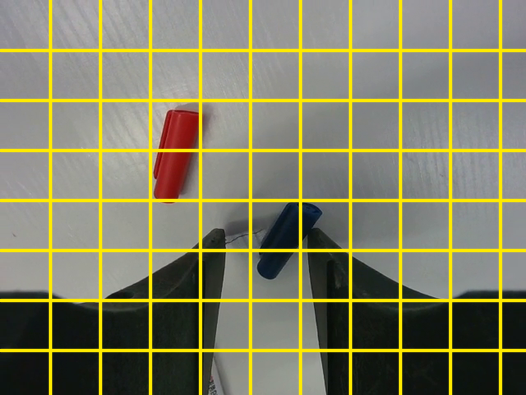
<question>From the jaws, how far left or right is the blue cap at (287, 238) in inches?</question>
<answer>Right: 0.4 inches.</answer>
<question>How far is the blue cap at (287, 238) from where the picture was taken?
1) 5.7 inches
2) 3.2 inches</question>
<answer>1) 5.7 inches</answer>
